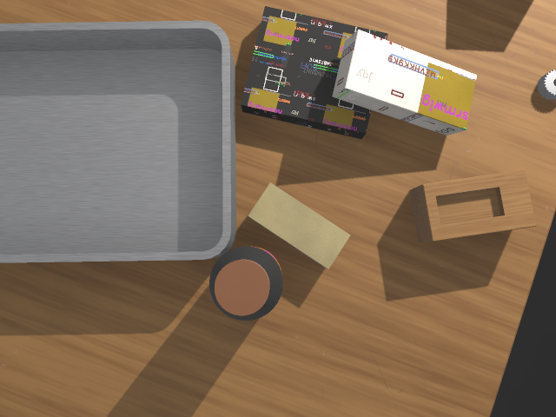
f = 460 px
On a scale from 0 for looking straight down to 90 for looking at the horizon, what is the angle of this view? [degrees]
5°

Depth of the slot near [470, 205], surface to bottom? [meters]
0.006 m

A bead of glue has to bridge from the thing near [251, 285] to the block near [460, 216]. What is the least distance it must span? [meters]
0.109 m

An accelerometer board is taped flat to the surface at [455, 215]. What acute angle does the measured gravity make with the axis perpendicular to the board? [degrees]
0°

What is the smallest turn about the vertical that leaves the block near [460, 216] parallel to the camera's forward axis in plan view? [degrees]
82°

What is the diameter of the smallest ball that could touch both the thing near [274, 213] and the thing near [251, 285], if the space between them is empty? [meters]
0.014 m

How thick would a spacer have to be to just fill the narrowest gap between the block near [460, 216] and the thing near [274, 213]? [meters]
0.055 m

